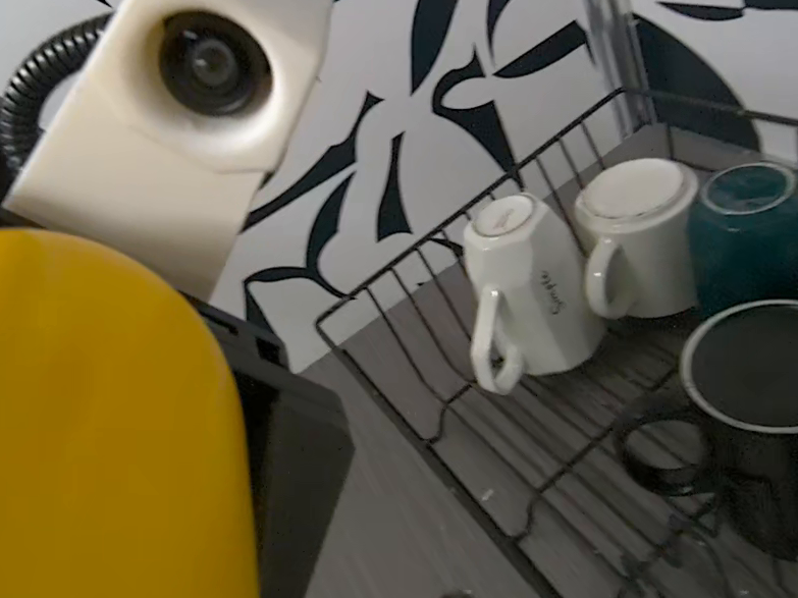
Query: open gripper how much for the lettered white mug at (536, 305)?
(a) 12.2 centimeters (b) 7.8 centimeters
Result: b
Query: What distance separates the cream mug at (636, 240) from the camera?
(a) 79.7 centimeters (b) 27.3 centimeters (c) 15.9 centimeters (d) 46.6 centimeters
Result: d
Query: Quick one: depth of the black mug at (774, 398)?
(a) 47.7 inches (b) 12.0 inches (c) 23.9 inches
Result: b
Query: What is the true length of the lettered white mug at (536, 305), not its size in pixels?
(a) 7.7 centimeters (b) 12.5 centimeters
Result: b
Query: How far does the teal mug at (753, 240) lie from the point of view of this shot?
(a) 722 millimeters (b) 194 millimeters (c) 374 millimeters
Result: c
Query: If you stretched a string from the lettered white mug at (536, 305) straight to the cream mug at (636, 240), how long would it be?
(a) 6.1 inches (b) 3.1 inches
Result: b
